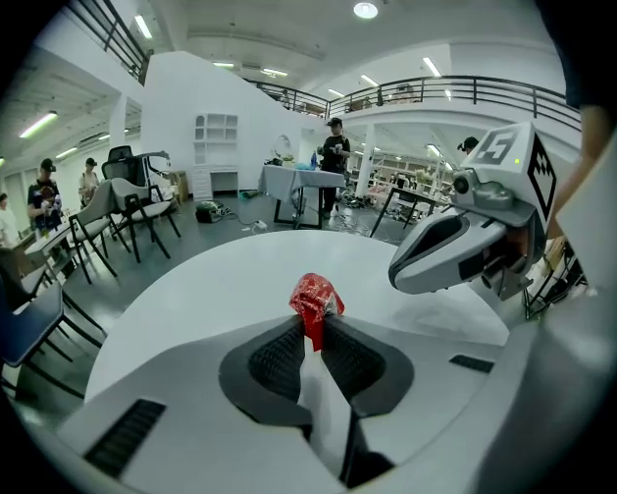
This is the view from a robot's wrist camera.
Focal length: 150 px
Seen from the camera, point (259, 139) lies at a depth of 3.36 m.
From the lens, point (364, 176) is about 4.39 m away.
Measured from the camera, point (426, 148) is 3.35 m away.
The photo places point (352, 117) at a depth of 4.07 m.
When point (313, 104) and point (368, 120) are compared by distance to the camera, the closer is point (368, 120).
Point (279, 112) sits 3.23 m from the camera.
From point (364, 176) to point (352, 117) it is 2.29 m.
